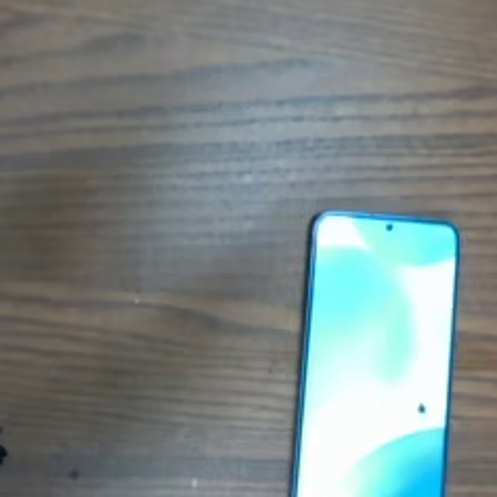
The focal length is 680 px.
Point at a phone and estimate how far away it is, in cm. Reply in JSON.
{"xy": [376, 359], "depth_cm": 32.8}
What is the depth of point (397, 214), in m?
0.34
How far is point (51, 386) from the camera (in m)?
0.30
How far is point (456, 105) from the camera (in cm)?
35.7
